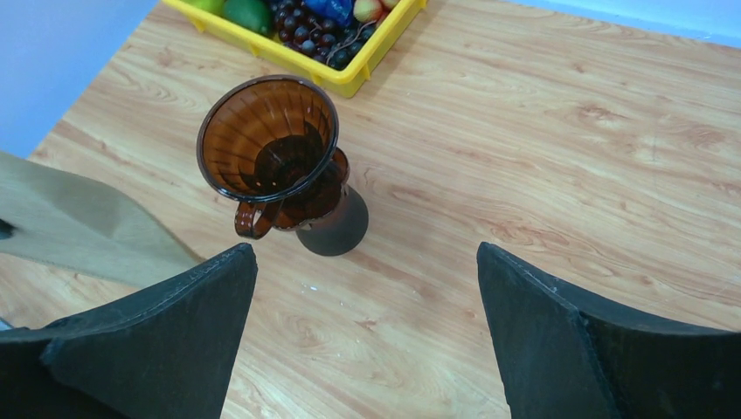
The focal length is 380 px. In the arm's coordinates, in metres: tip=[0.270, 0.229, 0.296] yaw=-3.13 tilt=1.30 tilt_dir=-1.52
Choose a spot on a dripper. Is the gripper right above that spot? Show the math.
Dripper: at (269, 140)
Where the gripper would land: (401, 328)
Offset right in the picture ≈ -0.095 m
Offset up in the picture ≈ 0.138 m
Picture right, in the arm's axes = (cos(yaw), sin(yaw)) = (cos(-3.13), sin(-3.13)) = (-1.000, -0.012)
Picture up, in the arm's axes = (-sin(yaw), cos(yaw)) = (0.012, -1.000)
Move = offset right × picture right + offset up × picture up = -0.095 × (-1.000, -0.012) + 0.138 × (0.012, -1.000) = (0.097, -0.137) m
Goal = tip + move = (0.270, 0.229) + (0.097, -0.137) = (0.367, 0.092) m
Distance to move = √(0.097² + (-0.137)²) = 0.168 m
Lined up (within 0.02 m)? 0.168 ≥ 0.02, so no
